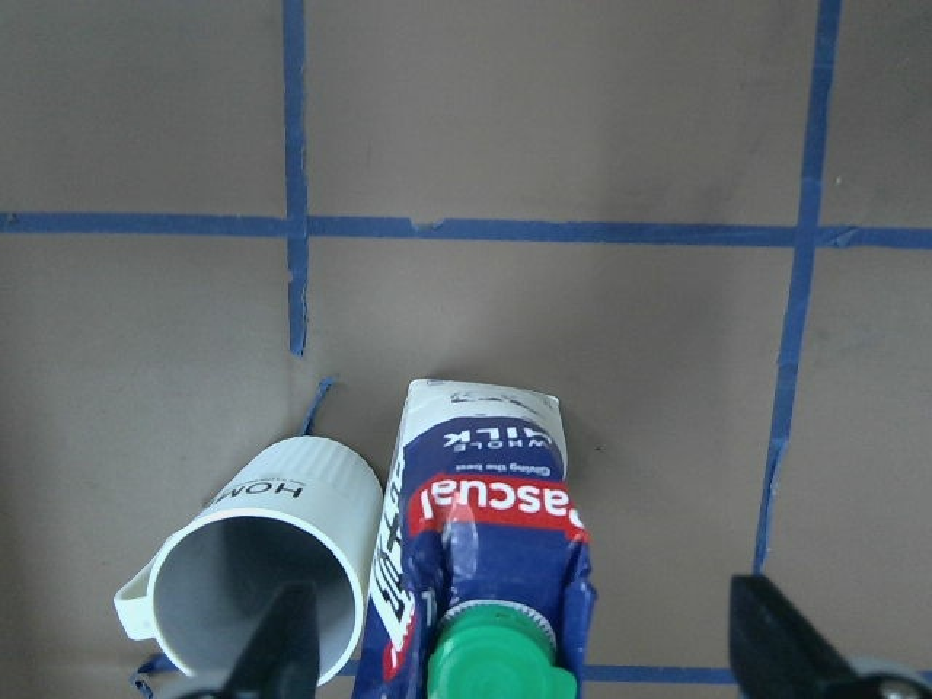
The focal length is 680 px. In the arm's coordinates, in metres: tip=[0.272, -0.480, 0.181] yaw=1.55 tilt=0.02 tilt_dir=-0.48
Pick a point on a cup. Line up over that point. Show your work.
Cup: pixel (296, 517)
Going straight down, the gripper lands at: (517, 579)
Offset right in the image: about -0.079 m
Offset up in the image: about -0.017 m (as if seen from straight overhead; perspective puts the point's pixel above the landing spot)
Image right, in the arm's axes = (cos(yaw), sin(yaw)) = (cos(1.55), sin(1.55)) = (0.021, 1.000)
Image up, in the arm's axes = (-sin(yaw), cos(yaw)) = (-1.000, 0.021)
Move = offset right * image right + offset up * image up = -0.079 * (0.021, 1.000) + (-0.017) * (-1.000, 0.021) = (0.015, -0.079) m
New position = tip + move = (0.272, -0.480) + (0.015, -0.079) = (0.287, -0.559) m
Distance to move = sqrt(0.015^2 + (-0.079)^2) = 0.080 m
Lined up to begin with (within 0.02 m)? 0.080 >= 0.02, so no
